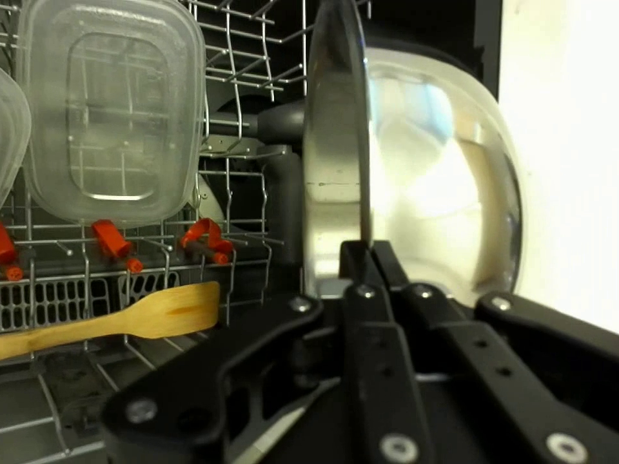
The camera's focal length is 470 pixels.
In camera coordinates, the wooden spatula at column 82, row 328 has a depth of 46cm.
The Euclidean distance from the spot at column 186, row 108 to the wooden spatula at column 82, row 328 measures 24cm.
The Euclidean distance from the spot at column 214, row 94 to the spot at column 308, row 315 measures 45cm.
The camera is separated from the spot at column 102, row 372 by 40cm.
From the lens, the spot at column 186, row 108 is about 44cm away.
